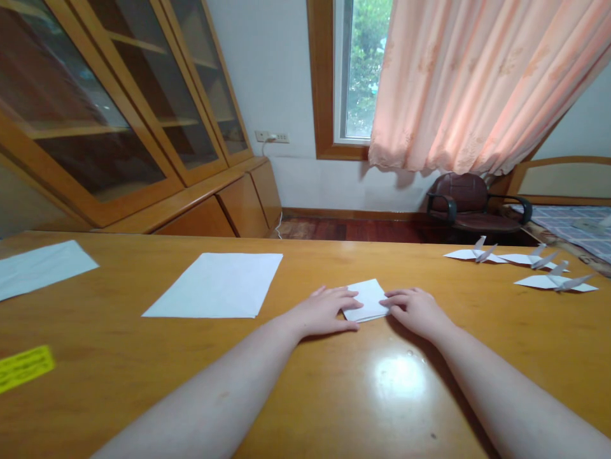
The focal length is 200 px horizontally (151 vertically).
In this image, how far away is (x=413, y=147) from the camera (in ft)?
4.376

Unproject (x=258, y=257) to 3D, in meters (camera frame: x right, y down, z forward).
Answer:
(-0.121, 0.099, 0.584)

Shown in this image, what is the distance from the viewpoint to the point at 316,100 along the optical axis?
1361mm

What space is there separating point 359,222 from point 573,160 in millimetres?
1957

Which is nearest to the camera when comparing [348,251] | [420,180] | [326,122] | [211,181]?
[348,251]

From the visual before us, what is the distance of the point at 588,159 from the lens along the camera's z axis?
1.196 metres

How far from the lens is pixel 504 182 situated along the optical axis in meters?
1.385

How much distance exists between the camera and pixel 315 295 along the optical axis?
0.406m

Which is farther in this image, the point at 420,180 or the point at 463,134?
the point at 420,180

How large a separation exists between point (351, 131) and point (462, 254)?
700.2cm

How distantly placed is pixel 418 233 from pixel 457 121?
1.224 metres

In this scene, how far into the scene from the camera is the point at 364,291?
432 millimetres

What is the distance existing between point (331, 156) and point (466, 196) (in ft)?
4.009

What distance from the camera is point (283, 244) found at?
0.624m

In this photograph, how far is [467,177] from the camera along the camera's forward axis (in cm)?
143.0

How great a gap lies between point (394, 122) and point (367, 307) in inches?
62.47

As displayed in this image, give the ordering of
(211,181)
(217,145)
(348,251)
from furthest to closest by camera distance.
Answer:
(217,145)
(211,181)
(348,251)

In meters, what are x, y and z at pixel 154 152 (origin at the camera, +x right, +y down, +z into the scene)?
(-0.578, -0.408, 0.947)

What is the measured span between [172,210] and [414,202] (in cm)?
186.0

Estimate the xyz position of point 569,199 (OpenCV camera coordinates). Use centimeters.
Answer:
(257.9, -40.0, 142.3)

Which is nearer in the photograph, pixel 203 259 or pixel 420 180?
pixel 203 259

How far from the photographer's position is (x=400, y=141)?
4.491 ft
